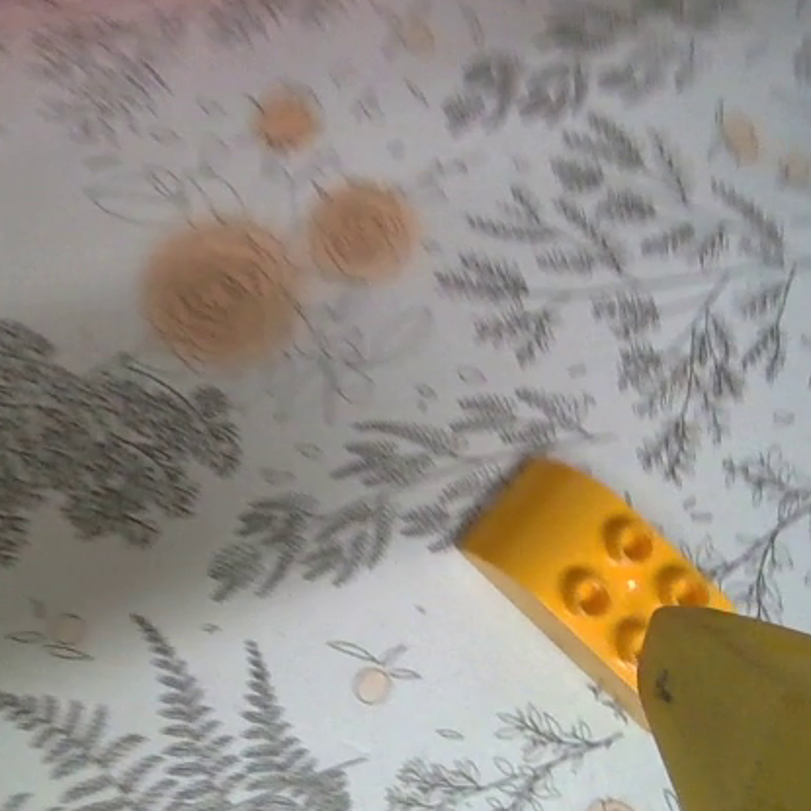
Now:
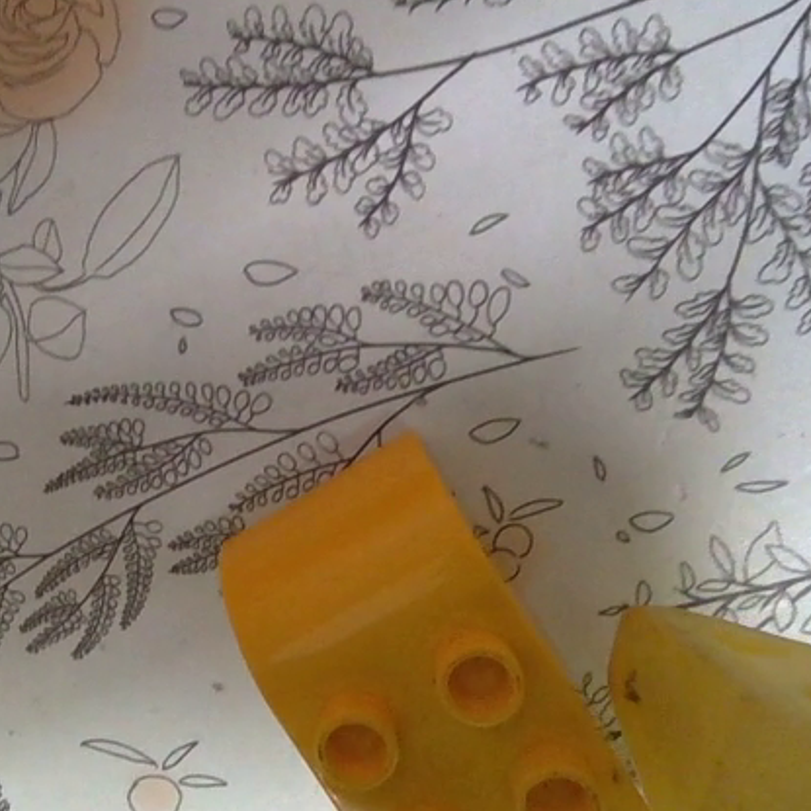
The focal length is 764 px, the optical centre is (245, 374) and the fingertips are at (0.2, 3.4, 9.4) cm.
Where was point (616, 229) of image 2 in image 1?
[633, 382]
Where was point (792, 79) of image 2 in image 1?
[703, 331]
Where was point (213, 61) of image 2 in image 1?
[451, 270]
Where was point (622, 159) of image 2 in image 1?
[636, 352]
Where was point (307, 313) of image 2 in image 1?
[488, 398]
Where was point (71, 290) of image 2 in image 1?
[364, 366]
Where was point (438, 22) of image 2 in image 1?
[556, 275]
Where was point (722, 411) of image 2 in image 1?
[682, 477]
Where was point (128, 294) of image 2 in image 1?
[394, 373]
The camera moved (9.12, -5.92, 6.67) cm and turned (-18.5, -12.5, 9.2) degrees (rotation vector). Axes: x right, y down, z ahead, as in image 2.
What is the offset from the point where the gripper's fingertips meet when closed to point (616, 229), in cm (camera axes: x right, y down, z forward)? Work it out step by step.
In image 1: (633, 382)
Lens distortion: small
Without the rotation = (633, 382) rotated by (18.5, 12.5, -9.2) degrees = (886, 12)
Shift in x = 886 - 616 = 270 px
Pixels from centre = 886 - 245 = 641 px
Depth = (focal length * move right - pixels from centre * move ahead) / shift = (764 * 9.12 - 641 * 6.67) / 270 = (6967.68 - 4275.47) / 270 = 2692.21 / 270 = 10.0 cm
Right of the camera = (x - centre x) * depth / focal length = (616 - 245) * 10.0 / 764 = 4.9 cm
Down from the camera = (y - centre y) * depth / focal length = (229 - 374) * 10.0 / 764 = -1.9 cm
From the fingertips = (right, down, depth) - fingertips = (4.9, -1.9, 10.0) - (0.2, 3.4, 9.4) = (4.7, -5.3, 0.6) cm
Between the fingers? no
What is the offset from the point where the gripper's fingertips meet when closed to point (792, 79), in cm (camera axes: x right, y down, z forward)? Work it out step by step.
In image 1: (703, 331)
Lens distortion: small
Without the rotation = (703, 331) rotated by (18.5, 12.5, -9.2) degrees = (996, -81)
Shift in x = 996 - 792 = 204 px
Pixels from centre = 996 - 245 = 751 px
Depth = (focal length * move right - pixels from centre * move ahead) / shift = (764 * 9.12 - 751 * 6.67) / 204 = (6967.68 - 5009.17) / 204 = 1958.51 / 204 = 9.6 cm
Right of the camera = (x - centre x) * depth / focal length = (792 - 245) * 9.6 / 764 = 6.9 cm
Down from the camera = (y - centre y) * depth / focal length = (79 - 374) * 9.6 / 764 = -3.7 cm
From the fingertips = (right, down, depth) - fingertips = (6.9, -3.7, 9.6) - (0.2, 3.4, 9.4) = (6.7, -7.1, 0.2) cm
Between the fingers? no
